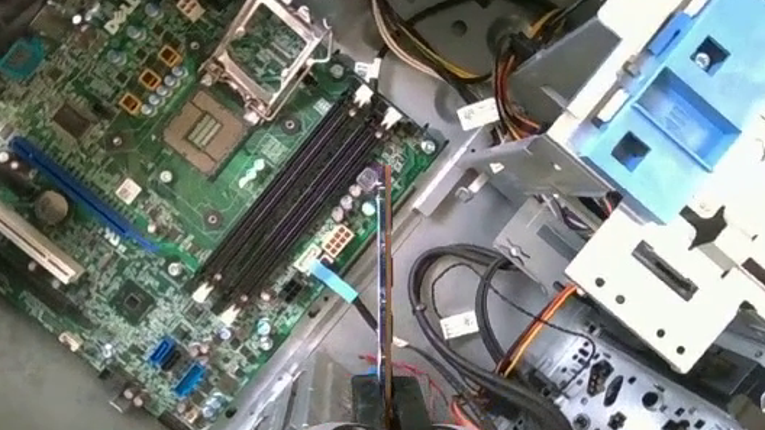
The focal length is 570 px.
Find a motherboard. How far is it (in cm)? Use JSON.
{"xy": [147, 174], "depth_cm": 35.2}
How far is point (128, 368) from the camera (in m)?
0.359
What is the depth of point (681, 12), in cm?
20.3
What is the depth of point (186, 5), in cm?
33.6
